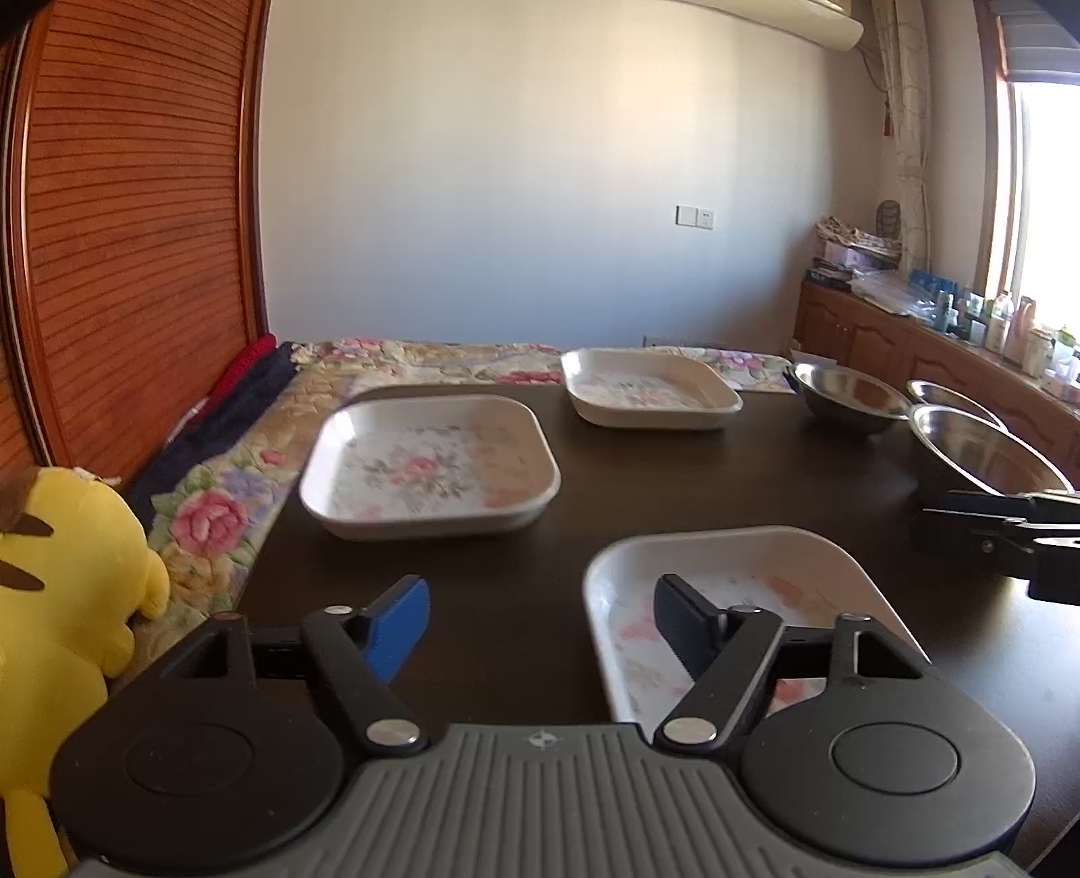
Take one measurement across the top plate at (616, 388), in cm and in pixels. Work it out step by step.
Physical span ~ 14.8 cm
Edge pixels: (567, 387), (734, 391)
Span in pixels = sqrt((734 - 567)**2 + (391 - 387)**2) = 167 px
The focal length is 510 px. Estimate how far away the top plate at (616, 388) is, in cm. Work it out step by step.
Depth = focal length * physical span / span in pixels = 510 * 14.8 / 167 = 45.2 cm
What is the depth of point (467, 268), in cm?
190.7
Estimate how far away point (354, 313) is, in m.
1.950
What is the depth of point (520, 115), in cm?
161.1
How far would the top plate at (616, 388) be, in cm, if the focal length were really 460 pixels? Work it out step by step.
Depth = focal length * physical span / span in pixels = 460 * 14.8 / 167 = 40.8 cm
